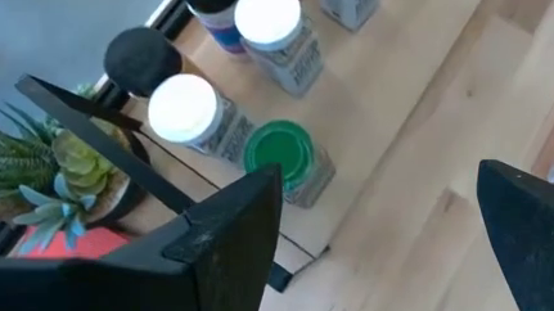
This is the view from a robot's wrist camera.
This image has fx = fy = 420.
Question: On which side should I place a label so it sits over the potted plant seen at column 54, row 170, right or left?
Answer: left

Question: From the camera's own point of view, is the potted plant seen at column 54, row 170 toward its left or right?
Answer: left

Question: Is the gripper's right side, from the camera's view, the side facing the green-capped jar seen at column 278, row 149?
Answer: no

